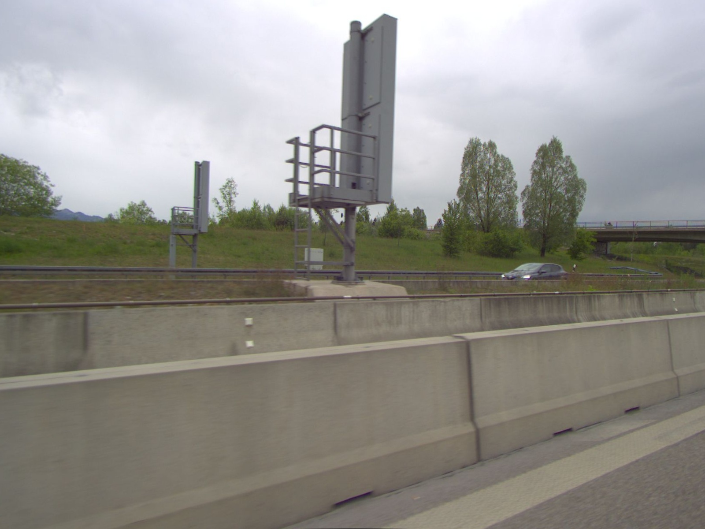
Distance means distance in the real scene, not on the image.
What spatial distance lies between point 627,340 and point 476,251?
44.7 m

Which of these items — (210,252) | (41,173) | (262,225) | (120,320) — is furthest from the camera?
(262,225)

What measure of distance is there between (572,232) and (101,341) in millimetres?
56321

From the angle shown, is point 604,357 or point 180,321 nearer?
point 604,357

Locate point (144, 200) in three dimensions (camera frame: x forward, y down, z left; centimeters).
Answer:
(3700, -522, 1759)

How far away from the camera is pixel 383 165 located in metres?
7.84

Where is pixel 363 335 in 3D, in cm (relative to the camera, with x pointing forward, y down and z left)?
(736, 115, -19)

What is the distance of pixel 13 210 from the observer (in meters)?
30.6

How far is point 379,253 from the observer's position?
3783 centimetres

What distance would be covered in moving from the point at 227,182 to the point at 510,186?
3343 cm

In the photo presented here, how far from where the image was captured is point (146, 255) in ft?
78.5

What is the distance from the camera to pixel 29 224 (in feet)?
82.6

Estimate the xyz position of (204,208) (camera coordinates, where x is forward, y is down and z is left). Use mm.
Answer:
(20383, -2523, 6908)

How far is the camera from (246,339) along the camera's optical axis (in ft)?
20.6

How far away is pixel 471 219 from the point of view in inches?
2046

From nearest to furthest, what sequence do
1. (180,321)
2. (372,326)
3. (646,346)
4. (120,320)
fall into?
(646,346)
(120,320)
(180,321)
(372,326)

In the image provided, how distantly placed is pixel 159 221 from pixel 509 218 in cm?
3867

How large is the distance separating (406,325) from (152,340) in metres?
4.24

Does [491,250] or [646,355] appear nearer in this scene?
[646,355]

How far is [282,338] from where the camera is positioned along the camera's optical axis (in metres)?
6.55

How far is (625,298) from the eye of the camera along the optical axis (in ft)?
40.0

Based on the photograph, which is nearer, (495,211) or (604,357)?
(604,357)

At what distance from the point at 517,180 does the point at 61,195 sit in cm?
4743
